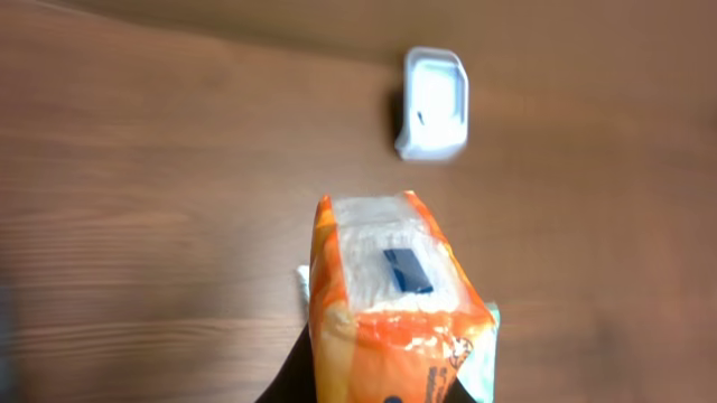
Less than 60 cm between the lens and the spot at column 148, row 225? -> Yes.
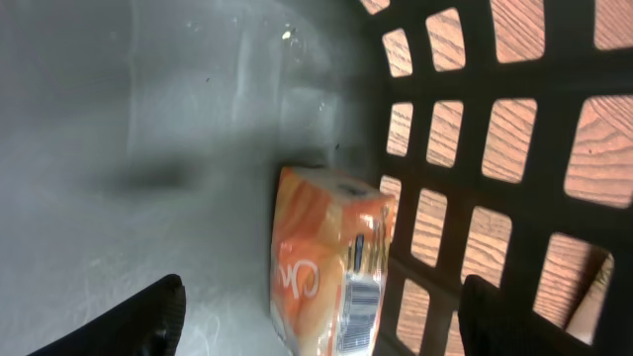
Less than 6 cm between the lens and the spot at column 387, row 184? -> No.
